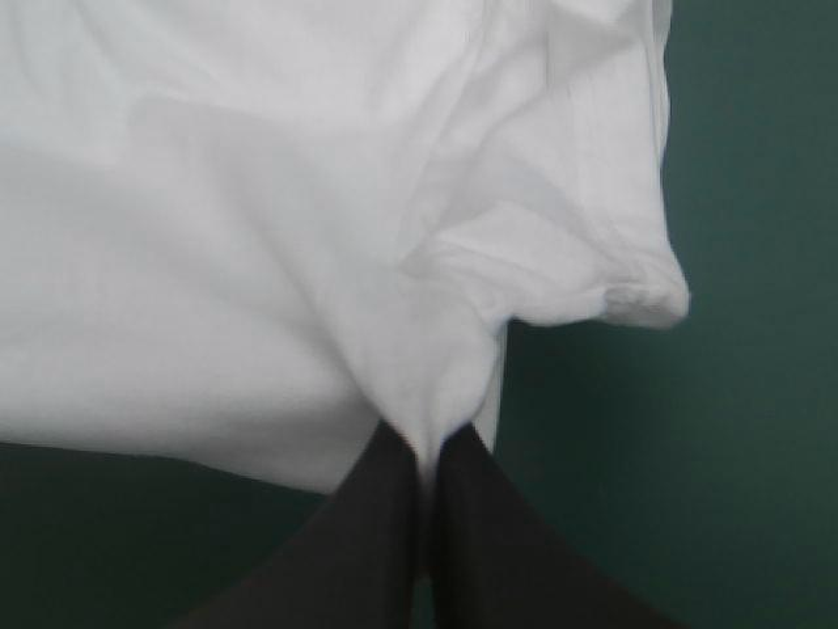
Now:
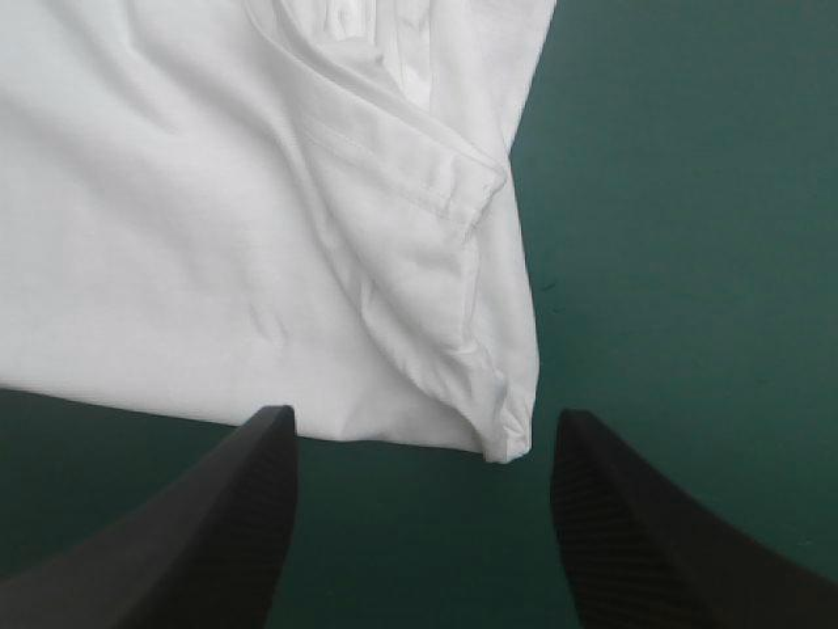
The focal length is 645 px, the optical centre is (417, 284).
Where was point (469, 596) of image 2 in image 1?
out of view
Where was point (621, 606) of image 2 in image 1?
on the gripper
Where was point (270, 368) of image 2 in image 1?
out of view
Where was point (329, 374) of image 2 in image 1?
out of view
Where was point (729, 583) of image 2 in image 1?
on the gripper
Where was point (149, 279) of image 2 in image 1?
out of view
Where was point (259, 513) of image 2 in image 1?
on the gripper
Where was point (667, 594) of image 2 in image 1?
on the gripper
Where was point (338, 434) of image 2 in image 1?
out of view
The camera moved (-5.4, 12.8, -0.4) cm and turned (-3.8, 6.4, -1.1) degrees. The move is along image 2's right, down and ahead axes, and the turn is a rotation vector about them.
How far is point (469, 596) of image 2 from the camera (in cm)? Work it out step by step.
In image 1: out of view, so can't triangulate
Estimated depth: about 26.1 cm
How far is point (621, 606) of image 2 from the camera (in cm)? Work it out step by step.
In image 1: it moves with the camera, so can't triangulate
Estimated depth: about 8.8 cm
